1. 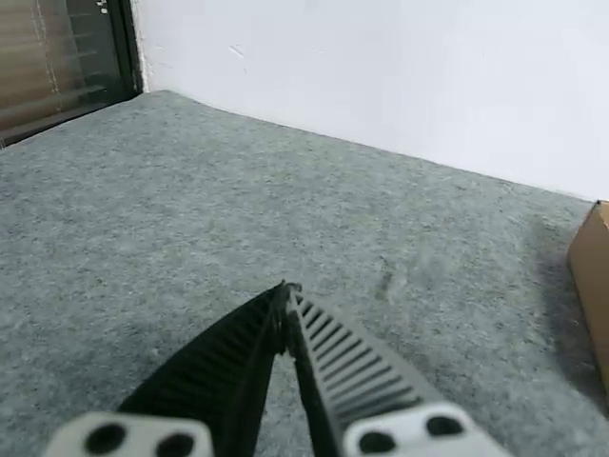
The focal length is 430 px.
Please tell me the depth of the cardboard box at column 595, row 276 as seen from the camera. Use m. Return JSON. {"result_m": 0.281}
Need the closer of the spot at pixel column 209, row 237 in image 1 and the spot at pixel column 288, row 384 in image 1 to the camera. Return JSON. {"result": "spot at pixel column 288, row 384 in image 1"}
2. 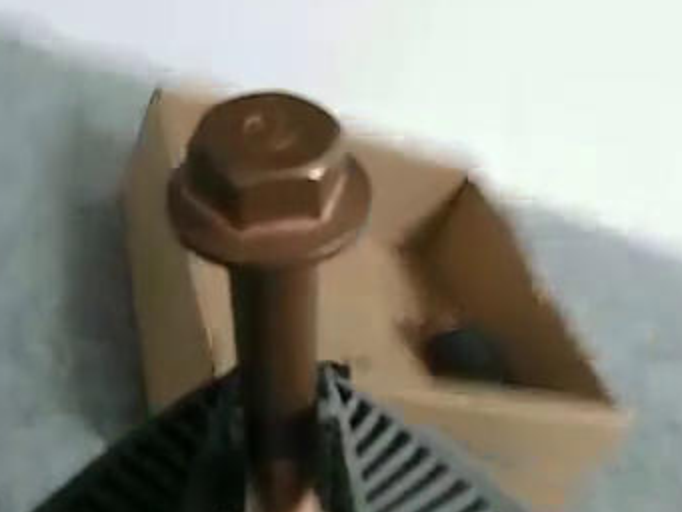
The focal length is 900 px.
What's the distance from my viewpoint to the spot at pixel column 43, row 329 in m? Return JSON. {"result_m": 0.288}
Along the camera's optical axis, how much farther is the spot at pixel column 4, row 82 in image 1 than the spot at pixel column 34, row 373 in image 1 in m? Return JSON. {"result_m": 0.223}
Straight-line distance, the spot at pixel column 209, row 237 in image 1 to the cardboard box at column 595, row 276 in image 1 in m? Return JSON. {"result_m": 0.268}
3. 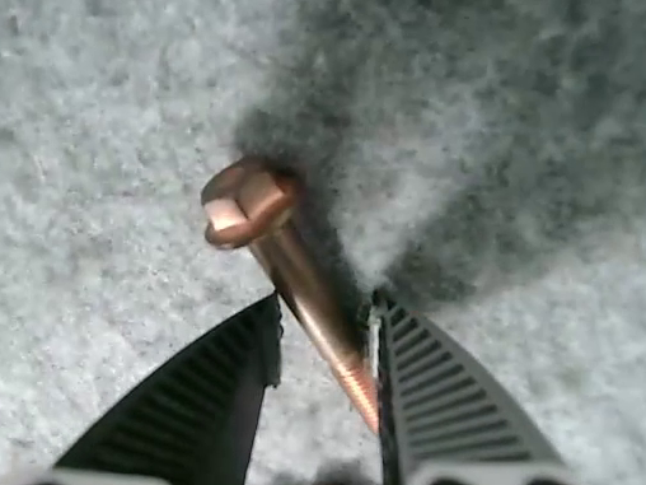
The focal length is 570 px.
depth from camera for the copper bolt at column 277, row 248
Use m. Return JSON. {"result_m": 0.109}
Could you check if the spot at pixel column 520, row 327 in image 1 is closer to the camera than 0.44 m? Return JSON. {"result": true}
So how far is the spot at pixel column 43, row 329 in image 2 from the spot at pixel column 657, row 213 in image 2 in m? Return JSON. {"result_m": 0.388}
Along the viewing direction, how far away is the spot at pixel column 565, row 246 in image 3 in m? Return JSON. {"result_m": 0.100}
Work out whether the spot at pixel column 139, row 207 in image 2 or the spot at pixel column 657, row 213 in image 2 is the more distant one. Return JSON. {"result": "spot at pixel column 657, row 213 in image 2"}
